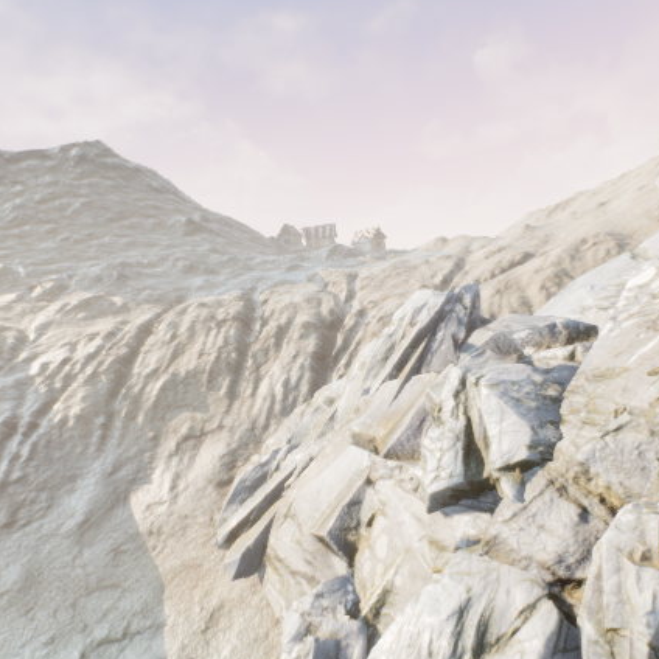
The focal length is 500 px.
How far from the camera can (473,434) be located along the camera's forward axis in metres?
17.0

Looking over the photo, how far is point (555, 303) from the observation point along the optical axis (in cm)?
2788

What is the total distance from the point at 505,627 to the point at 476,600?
0.98 m

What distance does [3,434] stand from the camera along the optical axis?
101 ft

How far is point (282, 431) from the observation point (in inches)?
1171

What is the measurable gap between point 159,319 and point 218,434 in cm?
2112

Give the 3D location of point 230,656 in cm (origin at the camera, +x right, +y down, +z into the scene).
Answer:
(-361, 1191, 1723)

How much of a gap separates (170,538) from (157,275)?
4433cm

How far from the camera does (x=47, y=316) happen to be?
48714 mm

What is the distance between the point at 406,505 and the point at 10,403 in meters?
30.2

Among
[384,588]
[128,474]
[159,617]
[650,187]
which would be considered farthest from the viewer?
[650,187]

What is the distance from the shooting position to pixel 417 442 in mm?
19756

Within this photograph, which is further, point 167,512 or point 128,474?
point 128,474

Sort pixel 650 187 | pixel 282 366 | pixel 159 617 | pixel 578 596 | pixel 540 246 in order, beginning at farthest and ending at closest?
1. pixel 650 187
2. pixel 540 246
3. pixel 282 366
4. pixel 159 617
5. pixel 578 596

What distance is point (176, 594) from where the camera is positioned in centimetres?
2052

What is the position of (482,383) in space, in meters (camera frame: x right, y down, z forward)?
(5.24, 1.93, 17.57)

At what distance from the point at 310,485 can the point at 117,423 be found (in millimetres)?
17244

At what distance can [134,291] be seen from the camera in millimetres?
55184

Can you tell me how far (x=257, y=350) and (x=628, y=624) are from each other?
100 feet

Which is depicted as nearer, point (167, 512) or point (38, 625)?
point (38, 625)

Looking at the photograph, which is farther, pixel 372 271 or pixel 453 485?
pixel 372 271

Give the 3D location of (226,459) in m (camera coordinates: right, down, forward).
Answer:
(-6.20, 7.78, 28.77)

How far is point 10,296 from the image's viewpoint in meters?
53.8
